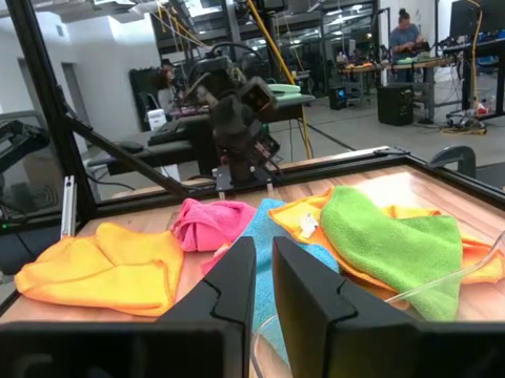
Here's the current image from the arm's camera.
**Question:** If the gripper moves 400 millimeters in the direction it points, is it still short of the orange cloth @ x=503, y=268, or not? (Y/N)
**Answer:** N

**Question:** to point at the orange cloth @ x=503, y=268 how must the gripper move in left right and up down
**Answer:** right by 271 millimeters / down by 143 millimeters

